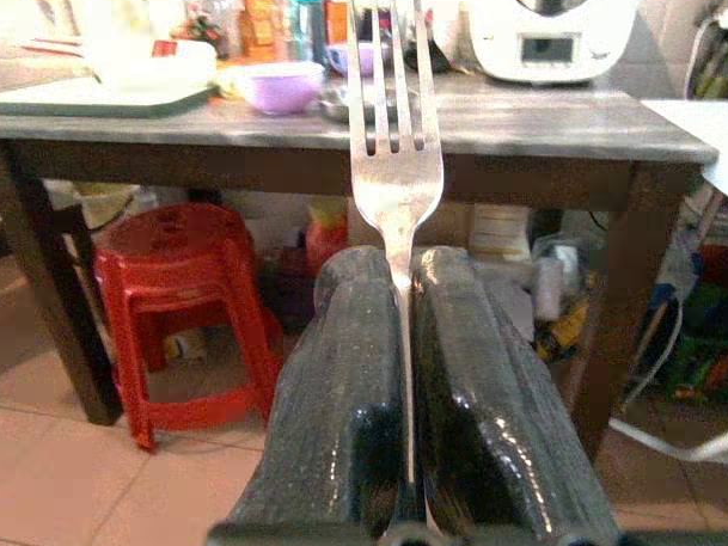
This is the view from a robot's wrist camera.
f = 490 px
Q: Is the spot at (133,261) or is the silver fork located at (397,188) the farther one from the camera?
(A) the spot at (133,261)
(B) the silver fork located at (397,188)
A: A
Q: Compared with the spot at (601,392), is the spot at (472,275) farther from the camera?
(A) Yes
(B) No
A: B
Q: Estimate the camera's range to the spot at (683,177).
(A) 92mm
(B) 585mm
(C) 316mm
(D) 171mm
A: B
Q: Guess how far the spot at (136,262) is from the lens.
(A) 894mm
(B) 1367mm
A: A
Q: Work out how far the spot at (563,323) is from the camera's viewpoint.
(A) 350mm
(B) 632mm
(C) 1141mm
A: C
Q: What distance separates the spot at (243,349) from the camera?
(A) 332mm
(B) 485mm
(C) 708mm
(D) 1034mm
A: D
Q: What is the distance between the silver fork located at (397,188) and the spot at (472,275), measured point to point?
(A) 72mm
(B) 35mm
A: B
